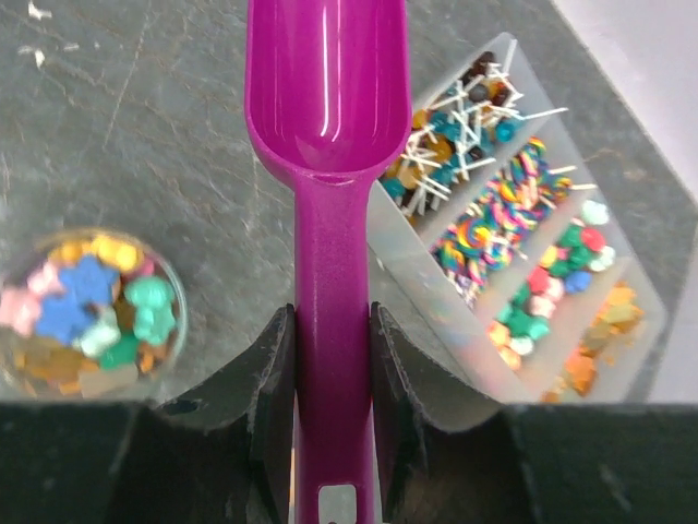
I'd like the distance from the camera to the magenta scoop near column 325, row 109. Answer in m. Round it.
0.18
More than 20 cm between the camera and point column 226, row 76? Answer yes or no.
yes
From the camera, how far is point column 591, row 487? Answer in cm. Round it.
3
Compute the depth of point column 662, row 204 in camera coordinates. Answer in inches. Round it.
21
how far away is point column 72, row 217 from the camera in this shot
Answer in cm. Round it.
25
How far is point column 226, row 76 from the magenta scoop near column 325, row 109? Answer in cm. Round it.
15
